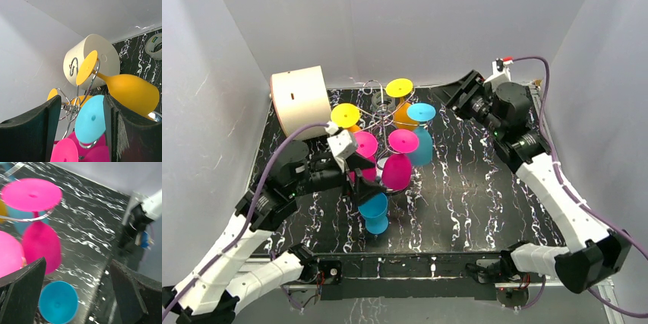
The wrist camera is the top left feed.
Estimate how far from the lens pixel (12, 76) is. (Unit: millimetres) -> About 717 mm.
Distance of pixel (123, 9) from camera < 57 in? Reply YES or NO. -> YES
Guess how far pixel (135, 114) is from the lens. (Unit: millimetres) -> Around 86 mm.
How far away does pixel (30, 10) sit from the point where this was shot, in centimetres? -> Its depth is about 75.1 cm.
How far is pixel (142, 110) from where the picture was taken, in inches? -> The depth is 10.6 in.
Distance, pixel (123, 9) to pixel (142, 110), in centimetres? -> Estimated: 49.4 cm.
